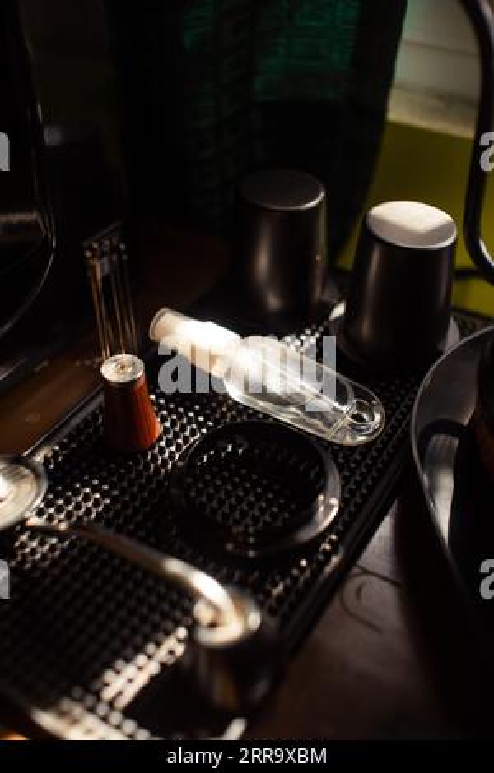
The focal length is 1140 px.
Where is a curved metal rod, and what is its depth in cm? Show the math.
Pixel: (152, 564)
Edge pixels: (30, 517), (236, 606)
Size in the image = sqrt((236 - 30)^2 + (606 - 517)^2) = 224 px
True size ≈ 9.2 cm
Distance from the camera = focal length * true size / size in the image = 1140 * 9.2 / 224 = 46.8 cm
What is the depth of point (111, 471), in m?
0.558
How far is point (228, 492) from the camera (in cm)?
54.0
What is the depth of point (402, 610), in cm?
50.5
